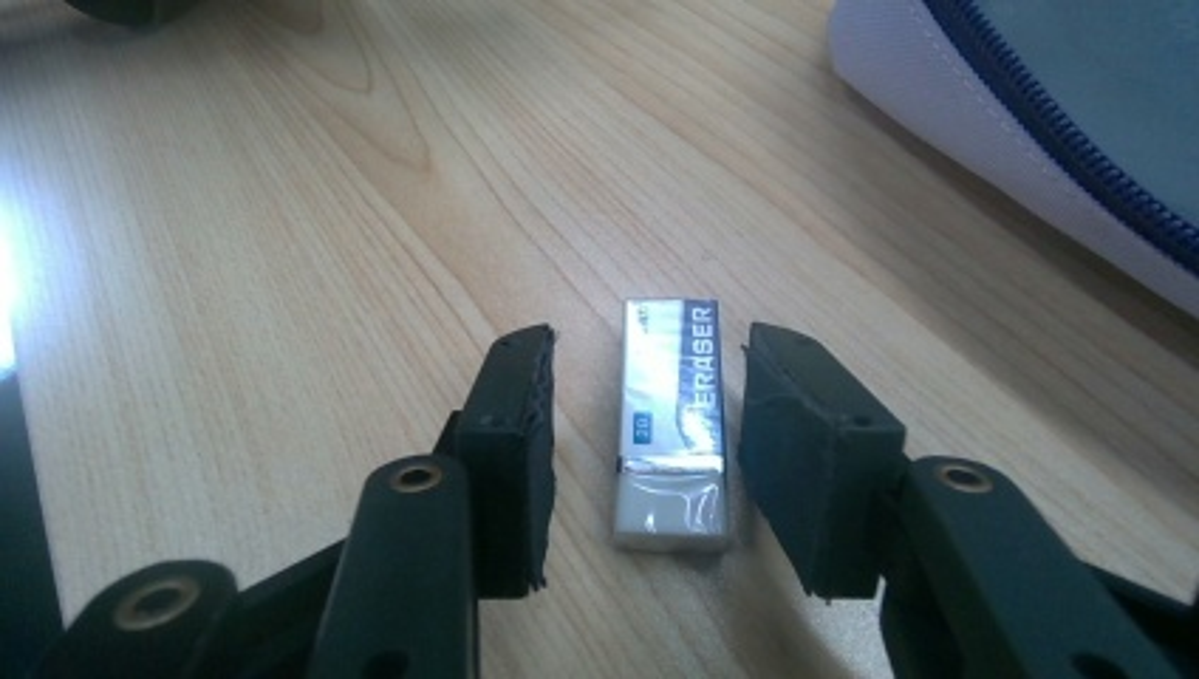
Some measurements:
(1) Would you mind estimating how wide the small eraser near (671, 490) is? Use m. Leave out the unit.
Solution: 0.017
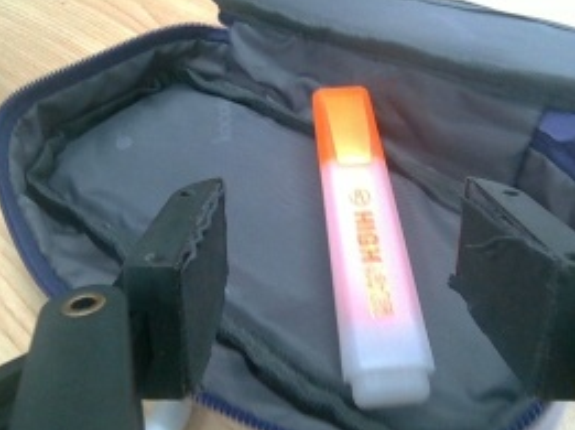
(2) Would you mind estimating how wide the highlighter is? Use m. Leave out the unit.
Solution: 0.025
